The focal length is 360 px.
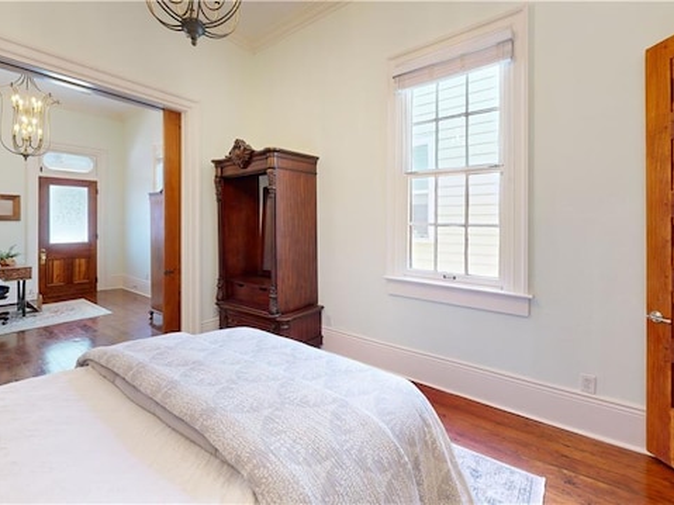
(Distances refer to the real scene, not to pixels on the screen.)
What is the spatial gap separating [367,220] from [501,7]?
1.70 metres

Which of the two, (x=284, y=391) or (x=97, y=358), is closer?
(x=284, y=391)

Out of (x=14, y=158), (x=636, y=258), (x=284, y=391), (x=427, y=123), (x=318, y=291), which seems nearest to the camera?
(x=284, y=391)

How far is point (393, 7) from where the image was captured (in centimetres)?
283

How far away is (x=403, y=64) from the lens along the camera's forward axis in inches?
109

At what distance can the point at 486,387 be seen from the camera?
2451 mm

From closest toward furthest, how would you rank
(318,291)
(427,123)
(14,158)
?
(427,123) → (318,291) → (14,158)

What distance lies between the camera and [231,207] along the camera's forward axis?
3625 mm

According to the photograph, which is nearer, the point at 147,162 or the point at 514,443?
the point at 514,443

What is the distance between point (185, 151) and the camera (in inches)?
135

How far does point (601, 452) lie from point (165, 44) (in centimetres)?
432

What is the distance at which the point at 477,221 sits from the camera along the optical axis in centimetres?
251

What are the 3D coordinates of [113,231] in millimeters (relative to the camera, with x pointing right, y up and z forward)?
(-4275, 406, 7059)

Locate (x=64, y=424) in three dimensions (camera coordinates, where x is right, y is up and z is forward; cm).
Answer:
(-82, -52, 112)

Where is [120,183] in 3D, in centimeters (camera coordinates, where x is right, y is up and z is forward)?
(-412, 132, 702)

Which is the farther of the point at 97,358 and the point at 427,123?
the point at 427,123

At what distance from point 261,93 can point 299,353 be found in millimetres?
3271

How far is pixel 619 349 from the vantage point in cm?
197

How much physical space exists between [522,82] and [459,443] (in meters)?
2.19

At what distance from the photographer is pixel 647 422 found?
183cm

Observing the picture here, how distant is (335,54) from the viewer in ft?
10.6

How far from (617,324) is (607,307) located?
0.33ft

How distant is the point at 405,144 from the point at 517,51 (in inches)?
36.5
